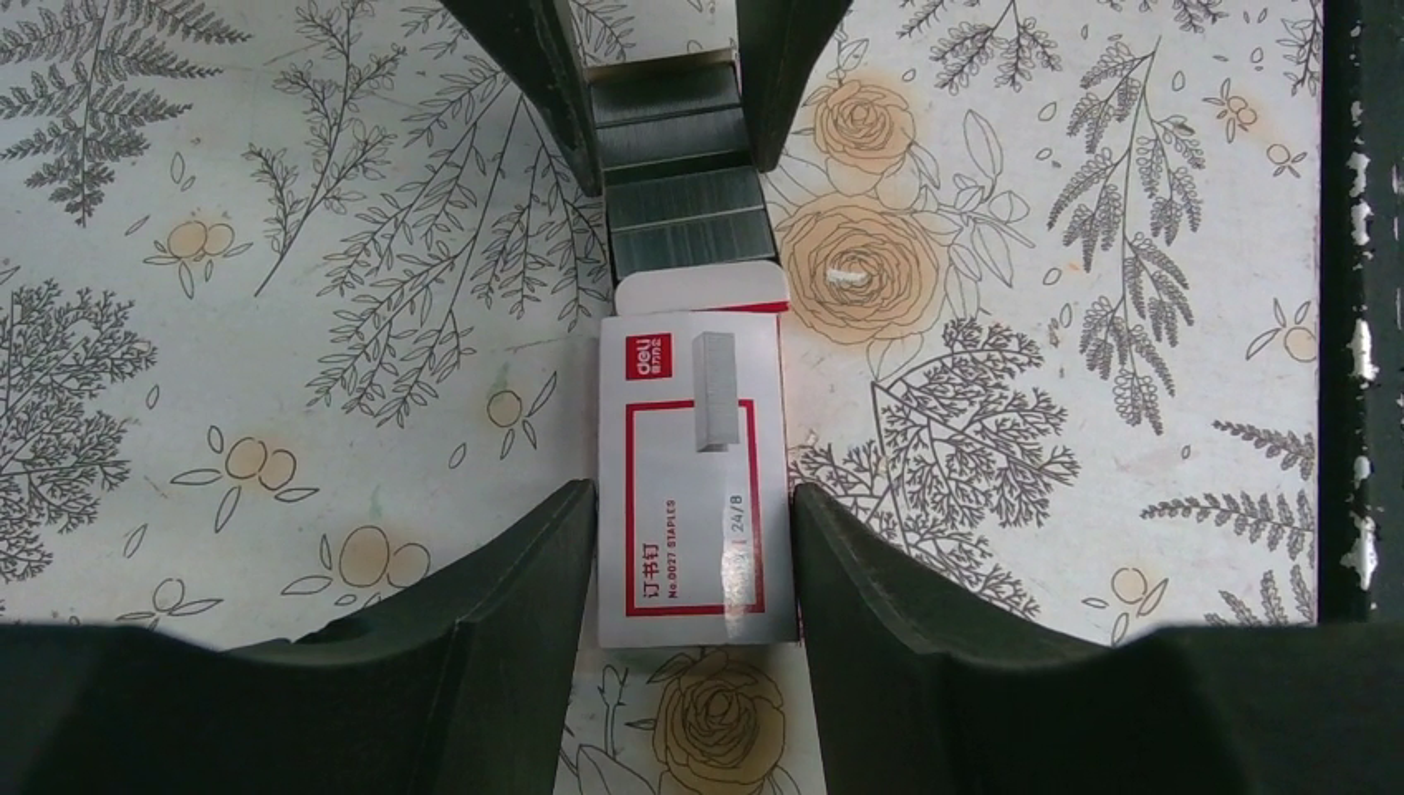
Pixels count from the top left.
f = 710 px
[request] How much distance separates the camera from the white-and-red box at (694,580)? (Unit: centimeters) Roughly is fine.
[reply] The camera is 13 centimeters from the white-and-red box at (694,580).
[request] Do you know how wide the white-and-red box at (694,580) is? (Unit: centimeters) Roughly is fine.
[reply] My estimate is 4 centimeters.
